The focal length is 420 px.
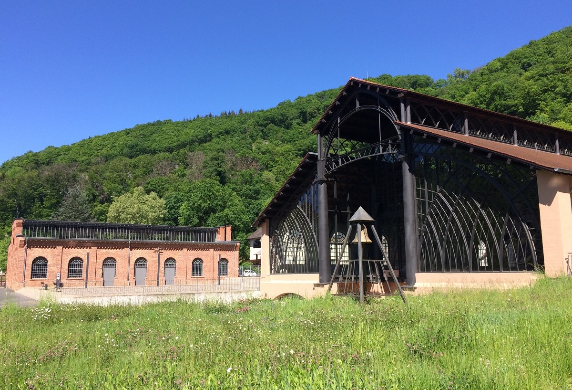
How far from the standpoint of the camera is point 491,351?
5.75 m

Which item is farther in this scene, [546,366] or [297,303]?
[297,303]

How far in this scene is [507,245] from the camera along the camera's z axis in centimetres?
1362

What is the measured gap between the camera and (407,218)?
15797mm

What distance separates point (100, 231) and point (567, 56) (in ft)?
171

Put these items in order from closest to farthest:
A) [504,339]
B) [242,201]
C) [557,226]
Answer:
[504,339]
[557,226]
[242,201]

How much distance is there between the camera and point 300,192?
2377 cm

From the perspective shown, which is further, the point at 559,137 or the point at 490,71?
the point at 490,71

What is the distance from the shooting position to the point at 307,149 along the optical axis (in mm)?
77812

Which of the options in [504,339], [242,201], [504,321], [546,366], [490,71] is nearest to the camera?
[546,366]

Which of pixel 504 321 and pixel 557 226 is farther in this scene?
pixel 557 226

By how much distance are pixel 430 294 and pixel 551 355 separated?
26.0 feet

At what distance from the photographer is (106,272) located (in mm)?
38125

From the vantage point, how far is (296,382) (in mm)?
4766

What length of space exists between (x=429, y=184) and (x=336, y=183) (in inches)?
274

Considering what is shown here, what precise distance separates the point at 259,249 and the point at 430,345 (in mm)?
63752

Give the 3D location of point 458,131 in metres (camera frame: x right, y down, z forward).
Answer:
(7.28, -2.69, 17.62)

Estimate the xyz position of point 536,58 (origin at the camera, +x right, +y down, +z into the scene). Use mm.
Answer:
(31016, -16912, 51875)

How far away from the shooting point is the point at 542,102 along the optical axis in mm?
42688

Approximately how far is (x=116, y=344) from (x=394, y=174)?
55.2 feet

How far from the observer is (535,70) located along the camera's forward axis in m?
46.5

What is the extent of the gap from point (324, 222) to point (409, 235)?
5832 mm

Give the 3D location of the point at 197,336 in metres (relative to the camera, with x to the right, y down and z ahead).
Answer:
(-1.74, 2.78, 8.21)
